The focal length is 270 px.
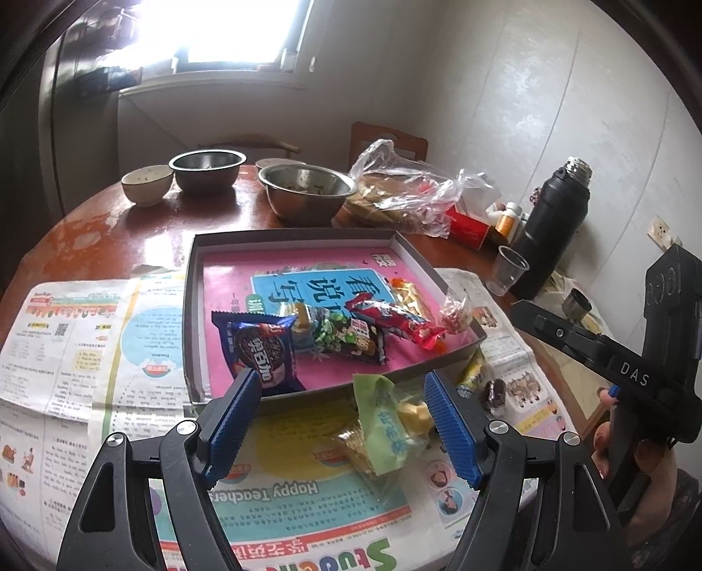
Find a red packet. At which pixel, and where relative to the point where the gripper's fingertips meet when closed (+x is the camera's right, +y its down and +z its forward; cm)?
(395, 321), offset (4.9, -1.5, 13.2)

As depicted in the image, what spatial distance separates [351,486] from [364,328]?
147 mm

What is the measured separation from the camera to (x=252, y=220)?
16.85 inches

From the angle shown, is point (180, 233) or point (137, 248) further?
point (180, 233)

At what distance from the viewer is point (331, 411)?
0.221m

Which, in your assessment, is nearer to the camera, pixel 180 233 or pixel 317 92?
pixel 180 233

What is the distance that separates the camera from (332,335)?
239 mm

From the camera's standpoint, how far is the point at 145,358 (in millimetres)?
201

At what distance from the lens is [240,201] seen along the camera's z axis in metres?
0.471

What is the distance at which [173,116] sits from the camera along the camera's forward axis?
844 mm

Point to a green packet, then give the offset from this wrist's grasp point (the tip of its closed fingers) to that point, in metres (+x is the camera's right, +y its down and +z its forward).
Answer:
(382, 422), offset (0.029, 0.058, 0.062)

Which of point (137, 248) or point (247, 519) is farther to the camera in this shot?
point (137, 248)

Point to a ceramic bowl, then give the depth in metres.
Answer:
(147, 185), 0.352 metres

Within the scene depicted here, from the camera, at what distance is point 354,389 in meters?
0.193

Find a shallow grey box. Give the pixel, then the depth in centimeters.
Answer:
[290, 237], 35.5 centimeters

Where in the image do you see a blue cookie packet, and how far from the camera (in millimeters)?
(259, 347), 197 millimeters

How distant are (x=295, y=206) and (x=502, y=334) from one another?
373 mm

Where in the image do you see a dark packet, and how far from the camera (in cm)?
(356,343), 24.4 cm

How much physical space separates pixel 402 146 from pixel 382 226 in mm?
938

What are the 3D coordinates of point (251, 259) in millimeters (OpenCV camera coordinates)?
(-120, -52, 328)

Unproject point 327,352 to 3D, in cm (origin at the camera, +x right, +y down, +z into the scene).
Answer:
(-1.7, 4.9, 25.5)

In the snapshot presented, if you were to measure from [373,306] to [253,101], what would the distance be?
49.22 inches

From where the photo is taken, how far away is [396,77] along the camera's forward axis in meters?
1.077
